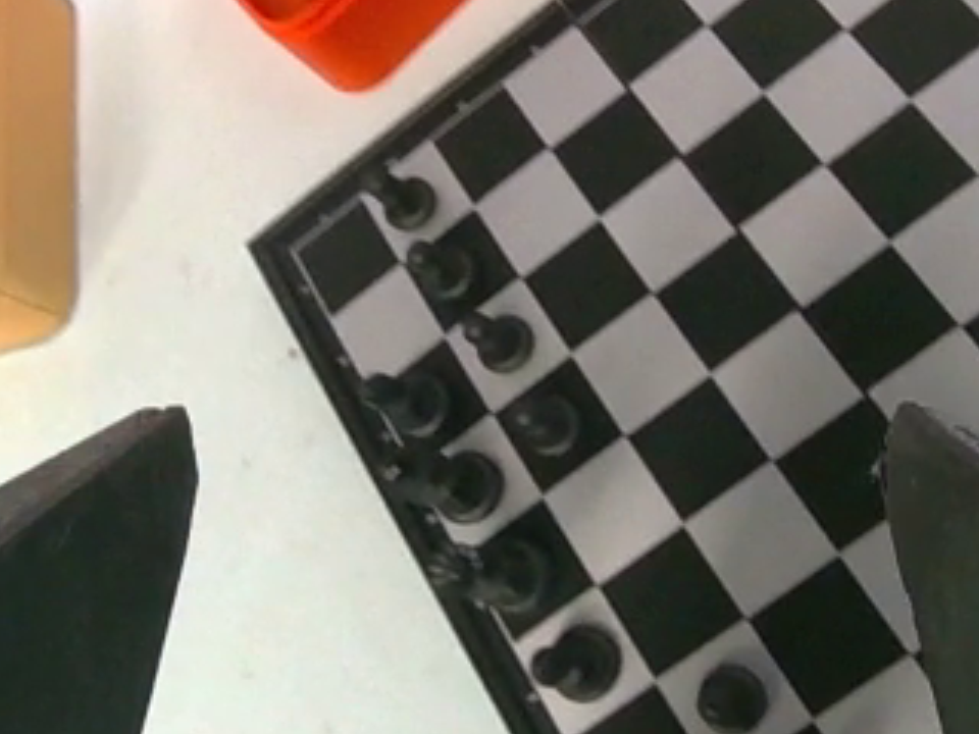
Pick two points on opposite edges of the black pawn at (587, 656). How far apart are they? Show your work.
True span ≈ 2.5 cm
Edges: (555, 689), (611, 633)
Span in the image = √((611 − 555)² + (689 − 633)²) = 79 px
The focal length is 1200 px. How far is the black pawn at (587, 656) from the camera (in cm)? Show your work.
Distance from the camera = focal length × true span / span in the image = 1200 × 2.5 / 79 = 38.0 cm
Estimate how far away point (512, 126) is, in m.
0.451
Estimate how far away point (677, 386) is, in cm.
40.1
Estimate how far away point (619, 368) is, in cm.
41.0
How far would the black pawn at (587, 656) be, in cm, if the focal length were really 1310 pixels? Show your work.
Distance from the camera = focal length × true span / span in the image = 1310 × 2.5 / 79 = 41.5 cm
